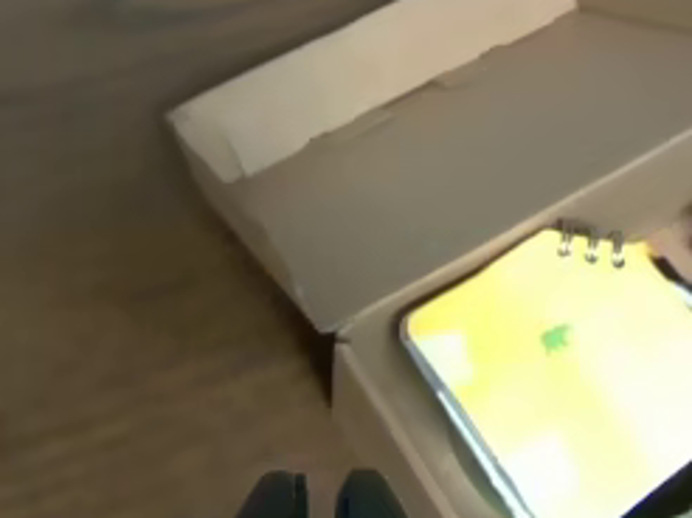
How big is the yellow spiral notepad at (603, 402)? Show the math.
Real span ~ 7.8 cm
Edge pixels: (495, 263), (663, 479)
Span in the image = sqrt((663 - 495)**2 + (479 - 263)**2) = 274 px
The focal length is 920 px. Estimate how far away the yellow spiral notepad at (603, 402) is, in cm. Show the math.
Depth = focal length * real span / span in the image = 920 * 7.8 / 274 = 26.2 cm
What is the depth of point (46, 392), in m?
0.359
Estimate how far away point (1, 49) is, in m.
0.431
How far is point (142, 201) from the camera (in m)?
0.396
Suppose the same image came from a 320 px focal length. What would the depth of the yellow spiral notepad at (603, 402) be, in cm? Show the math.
Depth = focal length * real span / span in the image = 320 * 7.8 / 274 = 9.1 cm
